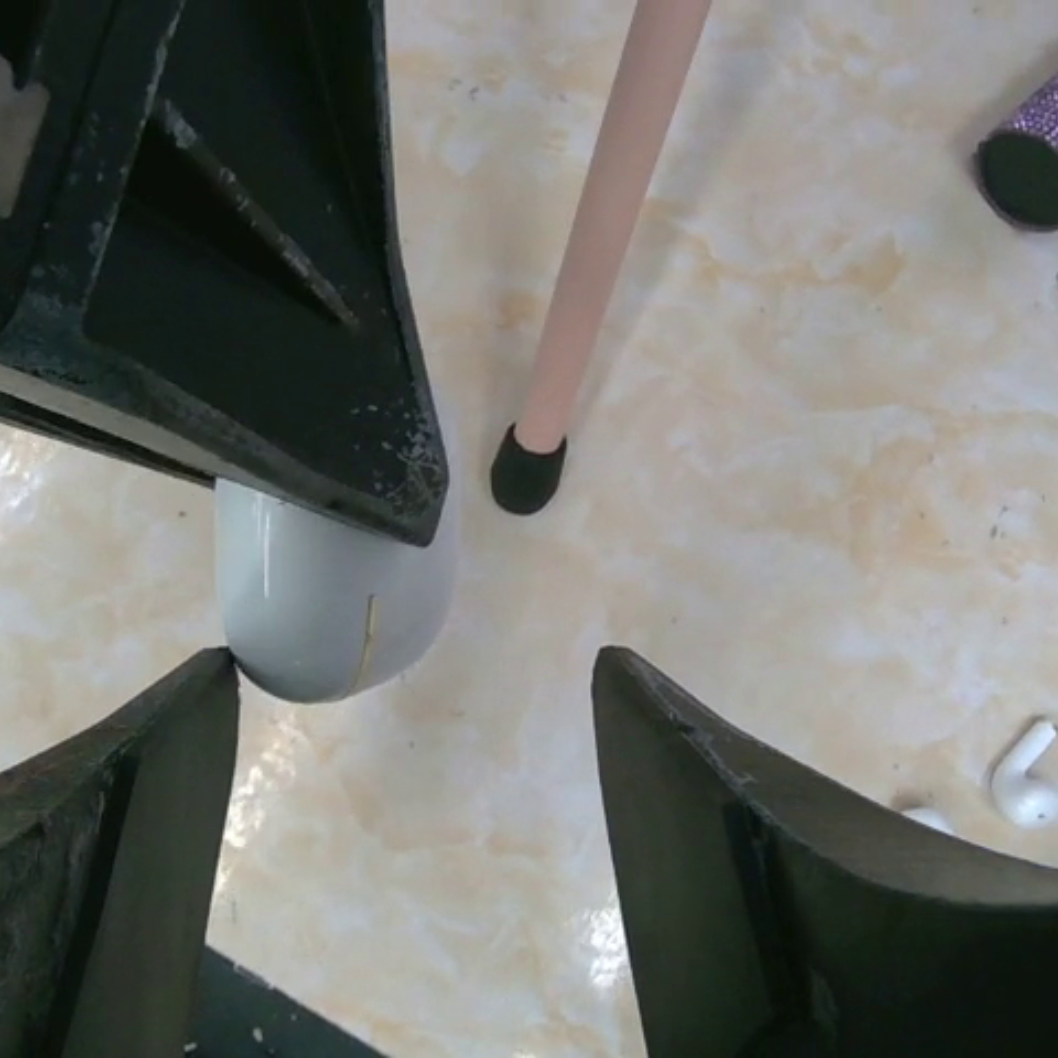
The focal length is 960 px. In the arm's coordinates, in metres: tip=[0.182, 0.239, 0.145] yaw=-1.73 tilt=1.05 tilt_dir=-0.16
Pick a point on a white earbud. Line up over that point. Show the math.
White earbud: at (1028, 799)
Going straight down, the gripper lands at: (416, 668)
Offset right in the image ≈ 0.171 m
Offset up in the image ≈ -0.032 m
Image right, in the arm's axes = (cos(yaw), sin(yaw)) = (cos(-1.73), sin(-1.73)) = (-0.159, -0.987)
Image up, in the arm's axes = (-sin(yaw), cos(yaw)) = (0.987, -0.159)
Move = offset right · image right + offset up · image up = 0.171 · (-0.159, -0.987) + (-0.032) · (0.987, -0.159) = (-0.059, -0.164) m
New position = tip + move = (0.182, 0.239) + (-0.059, -0.164) = (0.123, 0.075) m
Length of the move = √((-0.059)² + (-0.164)²) = 0.174 m
Lined up already (within 0.02 m)? 0.174 ≥ 0.02, so no
